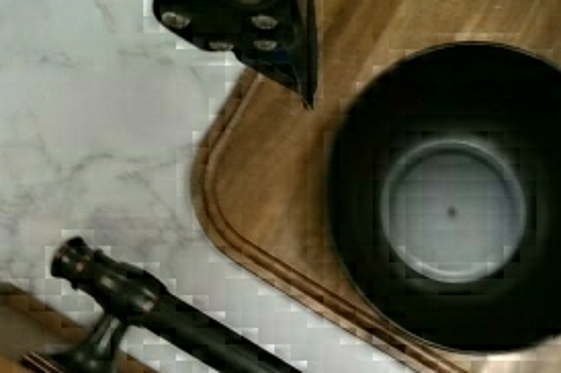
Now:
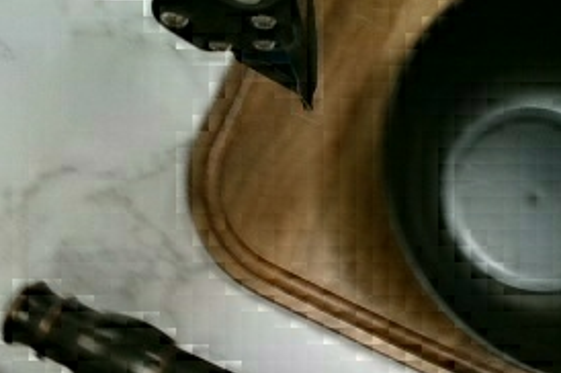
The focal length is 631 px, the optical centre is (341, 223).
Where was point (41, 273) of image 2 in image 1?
[79, 230]
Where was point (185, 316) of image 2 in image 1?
[181, 273]
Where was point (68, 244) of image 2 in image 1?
[100, 211]
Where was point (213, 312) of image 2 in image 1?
[202, 272]
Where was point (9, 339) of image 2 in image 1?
[54, 273]
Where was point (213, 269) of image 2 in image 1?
[204, 240]
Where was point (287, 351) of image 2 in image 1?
[254, 307]
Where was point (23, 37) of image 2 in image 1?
[80, 51]
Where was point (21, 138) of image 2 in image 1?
[73, 127]
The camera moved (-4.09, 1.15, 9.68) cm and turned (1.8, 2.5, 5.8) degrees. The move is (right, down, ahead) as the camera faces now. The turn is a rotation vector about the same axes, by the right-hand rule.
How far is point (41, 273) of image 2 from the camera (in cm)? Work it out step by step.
In image 1: (79, 230)
Lens distortion: small
With the camera's turn undone = (79, 230) rotated by (-1.8, -2.5, -5.8) degrees = (49, 279)
Disparity in x = 49 - 41 = 8 px, too small to triangulate
Depth: about 30.2 cm
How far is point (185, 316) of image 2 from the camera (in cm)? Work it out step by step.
In image 1: (181, 273)
Lens distortion: small
With the camera's turn undone = (181, 273) rotated by (-1.8, -2.5, -5.8) degrees = (158, 311)
Disparity in x = 158 - 185 = -27 px
Pixels from centre = 158 - 341 = -183 px
Depth = (focal length * move right - pixels from centre * move ahead) / disparity = (631 * (-4.09) - (-183) * 9.68) / (-27) = (-2580.79 - (-1771.44)) / (-27) = -809.35 / (-27) = 30.0 cm
